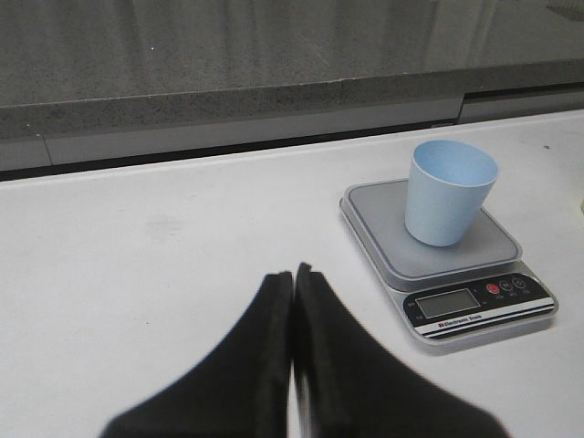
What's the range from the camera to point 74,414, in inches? 13.0 in
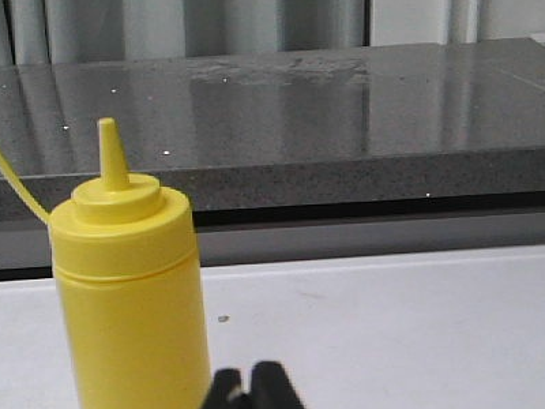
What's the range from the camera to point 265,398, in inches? 3.8 in
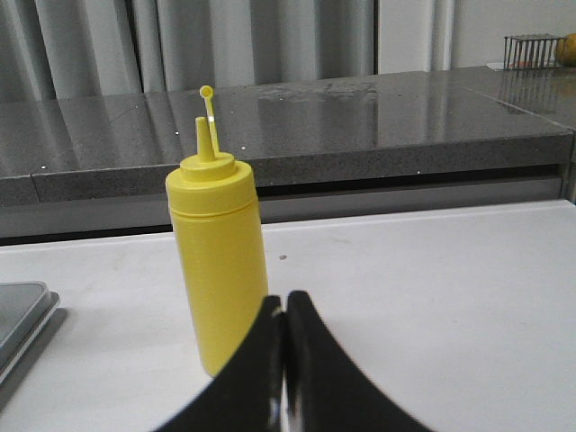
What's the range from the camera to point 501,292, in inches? 16.6 in
